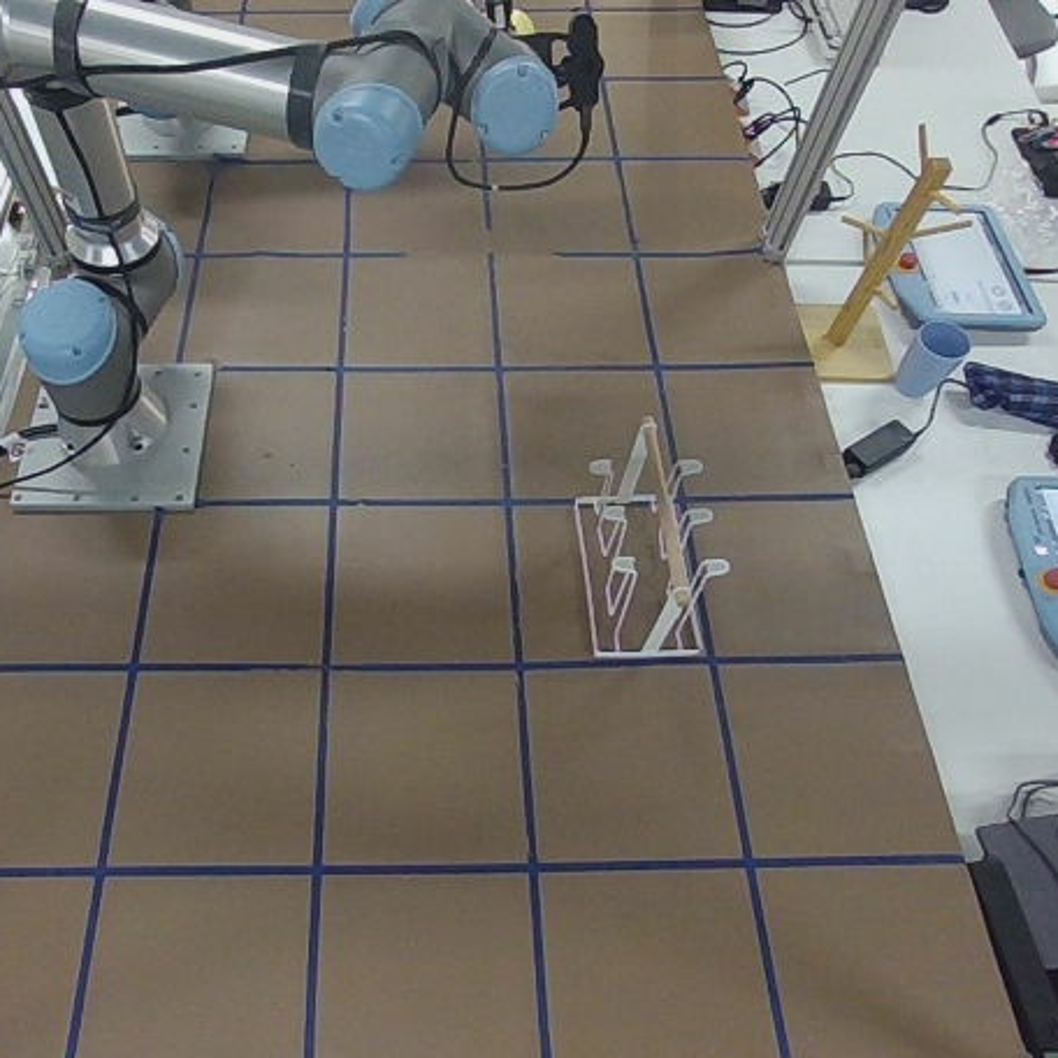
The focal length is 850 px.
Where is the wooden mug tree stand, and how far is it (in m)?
(852, 342), 1.399 m
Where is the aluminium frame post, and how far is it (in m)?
(850, 91), 1.144 m
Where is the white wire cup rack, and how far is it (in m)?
(643, 581), 1.109 m
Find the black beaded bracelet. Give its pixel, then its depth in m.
(1056, 453), 1.306 m
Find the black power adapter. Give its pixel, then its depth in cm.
(868, 453), 128.4 cm
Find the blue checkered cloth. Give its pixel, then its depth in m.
(1047, 402), 1.305 m
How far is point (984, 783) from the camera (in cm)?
105.9
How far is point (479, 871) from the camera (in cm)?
94.5
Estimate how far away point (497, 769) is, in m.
1.000
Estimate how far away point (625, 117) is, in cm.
160.2
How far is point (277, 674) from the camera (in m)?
1.059
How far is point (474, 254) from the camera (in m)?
1.421
